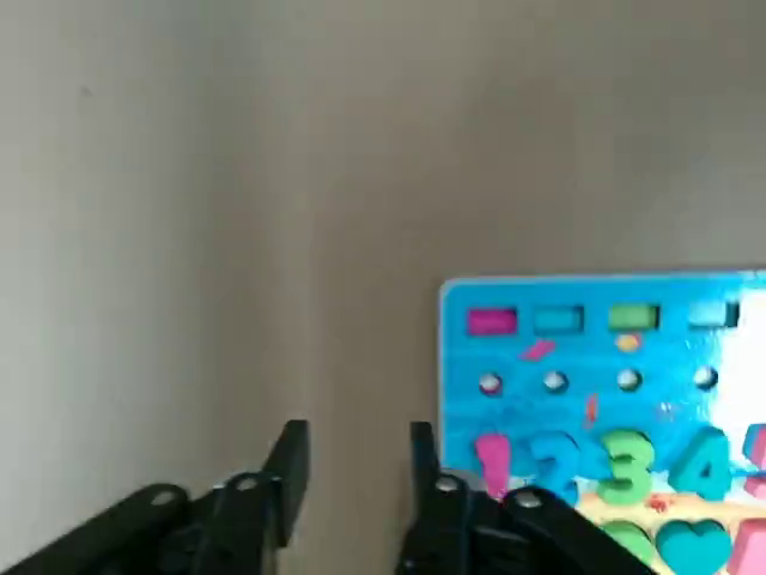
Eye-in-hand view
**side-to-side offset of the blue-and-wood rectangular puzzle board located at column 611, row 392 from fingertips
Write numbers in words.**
right twelve centimetres

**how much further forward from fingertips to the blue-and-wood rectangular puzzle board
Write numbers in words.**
eight centimetres

